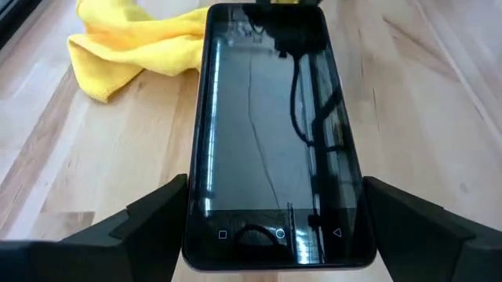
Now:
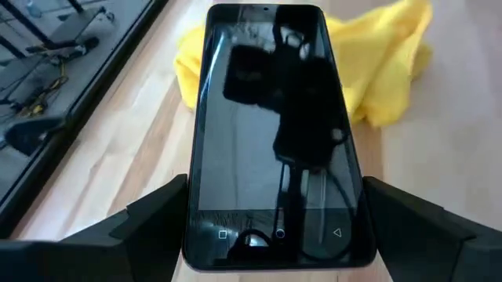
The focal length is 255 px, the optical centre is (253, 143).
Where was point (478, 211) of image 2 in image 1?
hidden
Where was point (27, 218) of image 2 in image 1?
out of view
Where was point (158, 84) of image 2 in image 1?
[49, 71]
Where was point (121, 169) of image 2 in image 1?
[3, 165]
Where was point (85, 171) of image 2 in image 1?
out of view
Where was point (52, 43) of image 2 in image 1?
out of view
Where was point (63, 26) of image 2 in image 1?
out of view
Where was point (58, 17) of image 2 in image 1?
out of view
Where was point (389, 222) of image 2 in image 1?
on the gripper
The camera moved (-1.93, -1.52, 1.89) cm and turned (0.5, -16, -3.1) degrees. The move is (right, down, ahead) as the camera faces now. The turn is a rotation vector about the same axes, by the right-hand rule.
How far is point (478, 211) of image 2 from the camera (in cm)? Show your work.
In image 1: hidden, so can't triangulate
Estimated depth ≈ 15.4 cm
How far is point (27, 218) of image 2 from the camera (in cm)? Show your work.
In image 1: out of view, so can't triangulate
Estimated depth ≈ 25.7 cm
